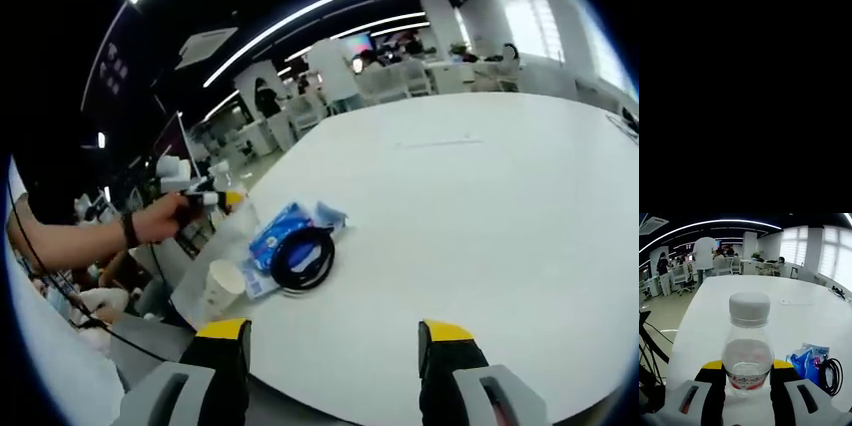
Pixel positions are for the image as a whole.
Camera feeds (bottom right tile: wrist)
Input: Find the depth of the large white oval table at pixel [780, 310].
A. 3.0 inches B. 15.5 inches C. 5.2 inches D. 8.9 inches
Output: B
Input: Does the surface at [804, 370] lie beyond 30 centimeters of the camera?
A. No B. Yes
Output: A
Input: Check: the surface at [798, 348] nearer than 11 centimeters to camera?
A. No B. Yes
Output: A
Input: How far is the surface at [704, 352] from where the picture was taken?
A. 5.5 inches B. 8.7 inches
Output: B
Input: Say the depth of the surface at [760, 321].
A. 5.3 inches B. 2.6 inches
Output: B
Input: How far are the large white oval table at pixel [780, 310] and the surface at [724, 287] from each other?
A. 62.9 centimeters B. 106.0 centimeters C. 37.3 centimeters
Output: C
